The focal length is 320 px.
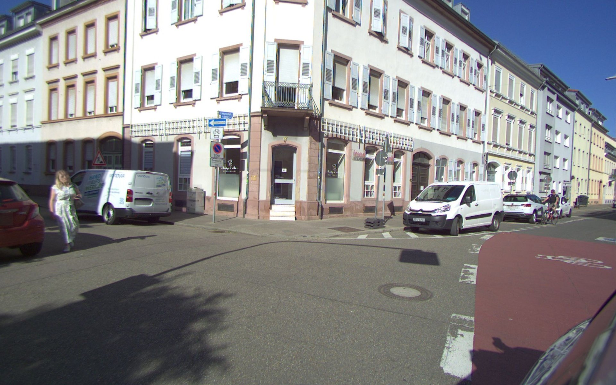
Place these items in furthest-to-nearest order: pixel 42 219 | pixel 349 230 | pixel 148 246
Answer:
pixel 349 230 → pixel 148 246 → pixel 42 219

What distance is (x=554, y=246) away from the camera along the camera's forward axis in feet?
28.6

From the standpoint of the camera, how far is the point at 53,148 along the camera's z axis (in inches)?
855

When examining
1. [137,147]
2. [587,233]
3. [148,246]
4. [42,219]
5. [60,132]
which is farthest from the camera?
[60,132]

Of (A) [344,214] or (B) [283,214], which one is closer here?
(B) [283,214]

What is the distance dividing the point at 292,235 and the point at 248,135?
5329mm

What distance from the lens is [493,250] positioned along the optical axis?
7.96 meters

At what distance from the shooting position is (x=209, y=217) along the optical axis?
13292 millimetres

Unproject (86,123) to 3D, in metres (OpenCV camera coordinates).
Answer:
(-13.30, -3.85, 19.48)

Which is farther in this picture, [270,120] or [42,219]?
[270,120]

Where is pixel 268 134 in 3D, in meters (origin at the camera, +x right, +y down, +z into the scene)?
(-1.45, -2.14, 13.12)

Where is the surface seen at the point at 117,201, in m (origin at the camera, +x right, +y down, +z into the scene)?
(-6.30, 0.40, 10.78)

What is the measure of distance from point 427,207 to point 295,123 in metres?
6.10

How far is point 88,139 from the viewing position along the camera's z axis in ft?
63.3

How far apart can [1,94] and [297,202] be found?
90.6 feet

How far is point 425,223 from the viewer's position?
35.5 ft

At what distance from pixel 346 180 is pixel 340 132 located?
7.15 feet

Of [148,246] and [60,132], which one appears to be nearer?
[148,246]

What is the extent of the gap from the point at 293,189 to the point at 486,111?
18.4 m

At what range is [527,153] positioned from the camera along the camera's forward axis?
2958 cm

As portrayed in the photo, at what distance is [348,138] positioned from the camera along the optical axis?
1481 centimetres

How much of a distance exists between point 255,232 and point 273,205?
3.10 meters

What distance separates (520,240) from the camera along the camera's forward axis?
977 cm
